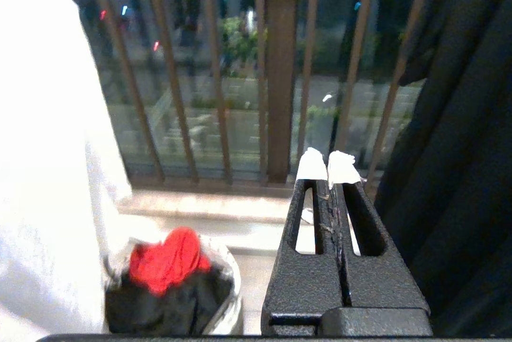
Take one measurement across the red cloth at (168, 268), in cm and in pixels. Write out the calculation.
Physical span ≈ 12.4 cm
Edge pixels: (157, 244), (176, 284)
Span in the image = √((176 − 157)² + (284 − 244)²) = 44 px
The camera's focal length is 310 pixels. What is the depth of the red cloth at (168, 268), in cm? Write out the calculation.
Distance from the camera = focal length × physical span / span in the image = 310 × 12.4 / 44 = 87.4 cm
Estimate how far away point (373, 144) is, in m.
1.039
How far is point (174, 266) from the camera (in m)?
0.843
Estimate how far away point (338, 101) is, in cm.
93.9
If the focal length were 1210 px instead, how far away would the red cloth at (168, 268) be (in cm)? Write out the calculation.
Distance from the camera = focal length × physical span / span in the image = 1210 × 12.4 / 44 = 341.0 cm
